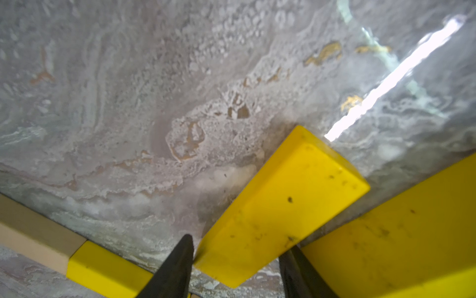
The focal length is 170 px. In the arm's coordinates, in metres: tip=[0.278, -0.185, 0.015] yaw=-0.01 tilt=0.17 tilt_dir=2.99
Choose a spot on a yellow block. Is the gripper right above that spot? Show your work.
Yellow block: at (281, 206)
Where the gripper would land: (236, 241)
Error right in the image ~ 0.020 m
Error up in the image ~ 0.039 m
Image right, in the arm's axes = (cos(yaw), sin(yaw)) = (cos(-0.01), sin(-0.01)) = (1.000, -0.010)
Image up, in the arm's axes = (-sin(yaw), cos(yaw)) = (0.010, 1.000)
Move = error right * image right + error up * image up = 0.020 * (1.000, -0.010) + 0.039 * (0.010, 1.000) = (0.020, 0.039) m
Goal = tip + move = (0.278, -0.185) + (0.020, 0.039) = (0.298, -0.146) m
Distance to move = sqrt(0.020**2 + 0.039**2) = 0.044 m
Lined up (within 0.02 m)? 0.044 >= 0.02, so no
